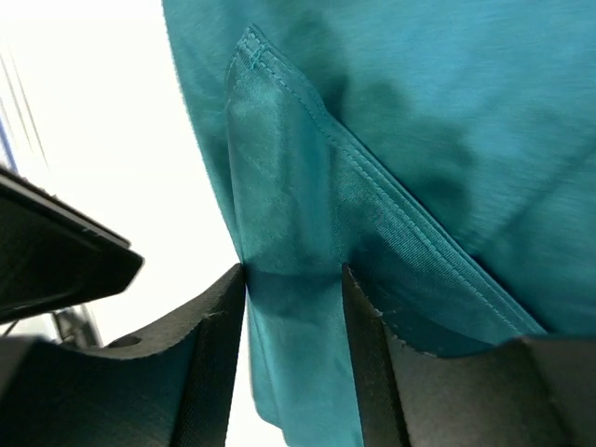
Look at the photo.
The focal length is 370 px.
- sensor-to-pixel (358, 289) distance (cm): 11.8
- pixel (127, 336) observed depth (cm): 8.4
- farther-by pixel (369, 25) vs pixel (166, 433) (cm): 4.8
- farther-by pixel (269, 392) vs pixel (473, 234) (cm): 6.4
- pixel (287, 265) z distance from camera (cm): 14.3
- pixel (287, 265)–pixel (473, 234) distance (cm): 6.7
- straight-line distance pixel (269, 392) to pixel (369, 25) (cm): 16.6
